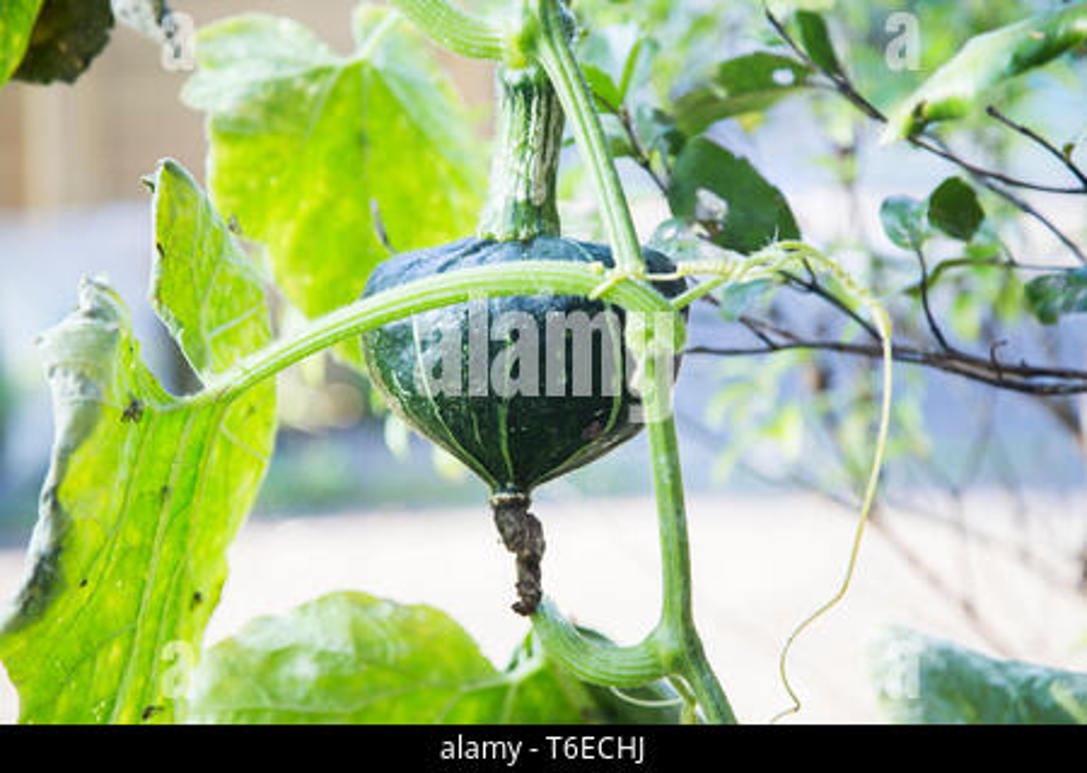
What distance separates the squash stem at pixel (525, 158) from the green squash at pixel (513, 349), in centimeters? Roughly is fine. approximately 6 cm
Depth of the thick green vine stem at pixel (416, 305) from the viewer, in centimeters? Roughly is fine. approximately 50 cm
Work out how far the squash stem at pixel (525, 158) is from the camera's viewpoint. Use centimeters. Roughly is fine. approximately 54 cm
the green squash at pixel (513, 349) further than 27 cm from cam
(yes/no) yes
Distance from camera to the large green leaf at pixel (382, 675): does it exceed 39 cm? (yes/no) yes
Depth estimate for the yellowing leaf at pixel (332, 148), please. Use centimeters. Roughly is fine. approximately 74 cm
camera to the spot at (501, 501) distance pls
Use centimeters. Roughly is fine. approximately 53 cm
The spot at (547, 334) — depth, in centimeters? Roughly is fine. approximately 52 cm
